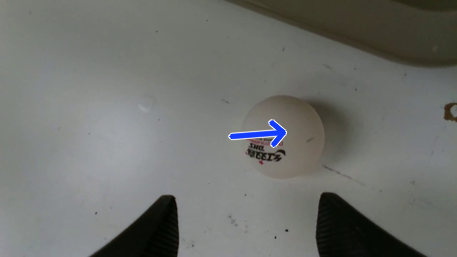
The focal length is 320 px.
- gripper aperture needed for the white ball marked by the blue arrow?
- Approximately 3.8 cm
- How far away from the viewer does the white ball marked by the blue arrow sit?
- Approximately 14.1 cm
